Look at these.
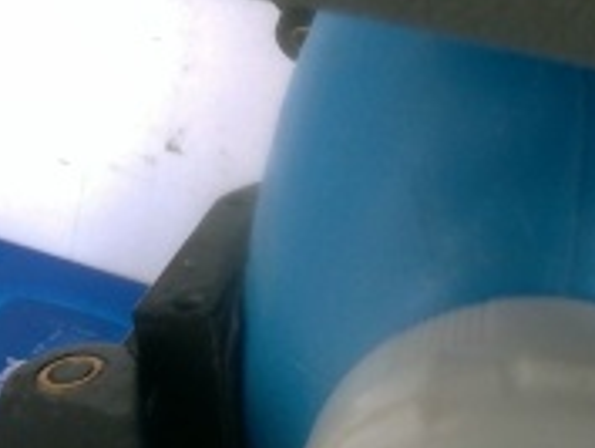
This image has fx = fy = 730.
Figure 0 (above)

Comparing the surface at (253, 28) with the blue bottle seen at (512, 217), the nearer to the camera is the blue bottle seen at (512, 217).
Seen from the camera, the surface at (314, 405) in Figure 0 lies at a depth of seventy-four millimetres.
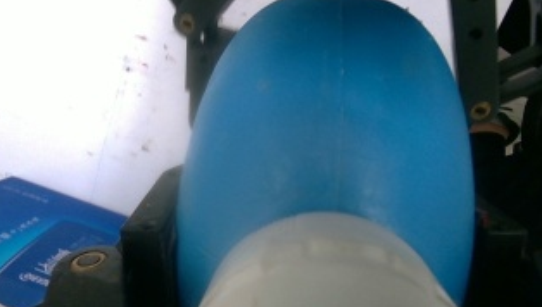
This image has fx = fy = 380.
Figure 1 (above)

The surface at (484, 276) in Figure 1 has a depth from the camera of seventy-five millimetres.
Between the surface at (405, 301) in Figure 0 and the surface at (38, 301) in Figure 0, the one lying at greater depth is the surface at (38, 301) in Figure 0.
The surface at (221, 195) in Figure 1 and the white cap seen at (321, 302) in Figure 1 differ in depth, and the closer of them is the white cap seen at (321, 302) in Figure 1.
